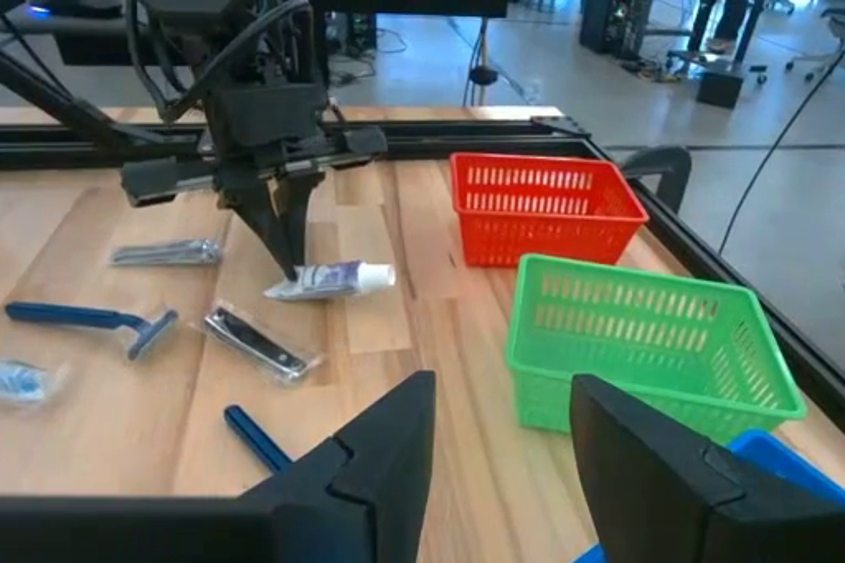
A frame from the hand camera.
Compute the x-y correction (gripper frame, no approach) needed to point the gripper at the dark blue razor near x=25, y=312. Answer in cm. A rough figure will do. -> Shift 30 cm to the left and 7 cm down.
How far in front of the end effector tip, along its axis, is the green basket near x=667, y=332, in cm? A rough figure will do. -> Roughly 25 cm.
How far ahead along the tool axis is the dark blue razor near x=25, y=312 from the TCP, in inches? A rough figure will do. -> 9 in ahead.
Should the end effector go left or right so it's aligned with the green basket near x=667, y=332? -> Right, I think.
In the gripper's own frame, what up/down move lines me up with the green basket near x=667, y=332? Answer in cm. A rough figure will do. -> The up/down move of the end effector in its own frame that lines it up with the green basket near x=667, y=332 is 10 cm down.
